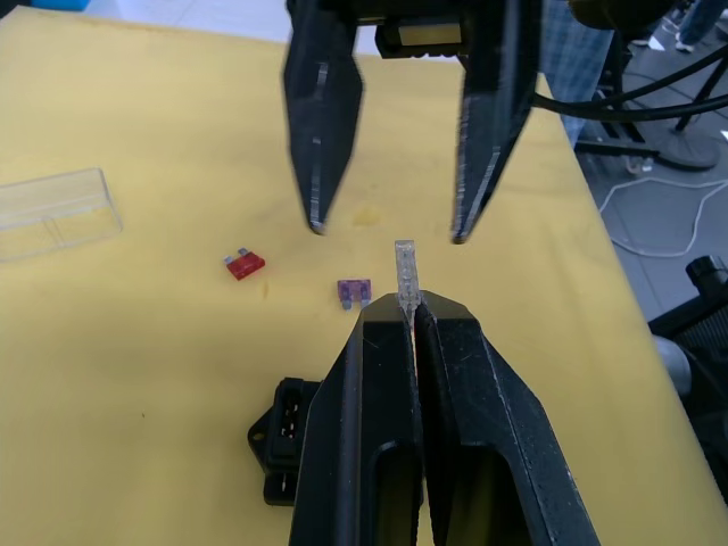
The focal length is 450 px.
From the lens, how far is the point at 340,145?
11.9 centimetres

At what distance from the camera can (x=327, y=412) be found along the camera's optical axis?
0.065 meters

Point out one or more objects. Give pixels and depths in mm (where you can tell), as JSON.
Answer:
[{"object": "purple fuse", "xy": [354, 292], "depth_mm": 244}, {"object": "red fuse", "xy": [243, 265], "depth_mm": 247}, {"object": "clear cover", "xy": [55, 213]}]

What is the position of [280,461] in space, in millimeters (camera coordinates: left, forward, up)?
(30, 162, -69)

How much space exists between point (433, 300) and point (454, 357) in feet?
0.067

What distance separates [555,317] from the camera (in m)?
0.248

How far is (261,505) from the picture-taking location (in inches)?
6.78

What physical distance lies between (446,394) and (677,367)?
0.403m

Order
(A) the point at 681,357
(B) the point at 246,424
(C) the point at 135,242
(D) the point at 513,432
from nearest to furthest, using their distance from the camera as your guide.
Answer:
(D) the point at 513,432
(B) the point at 246,424
(C) the point at 135,242
(A) the point at 681,357

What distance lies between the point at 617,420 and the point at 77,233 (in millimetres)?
299

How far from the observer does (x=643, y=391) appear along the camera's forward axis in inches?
8.79

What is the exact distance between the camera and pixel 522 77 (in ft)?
0.328

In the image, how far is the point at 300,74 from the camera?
11.8 centimetres

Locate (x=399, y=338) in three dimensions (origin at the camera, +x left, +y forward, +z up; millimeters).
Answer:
(-6, 71, -11)

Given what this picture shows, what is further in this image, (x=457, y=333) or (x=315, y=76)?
(x=315, y=76)

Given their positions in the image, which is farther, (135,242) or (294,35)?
(135,242)

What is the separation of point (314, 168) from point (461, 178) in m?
0.037

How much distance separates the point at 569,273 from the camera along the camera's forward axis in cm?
27.1
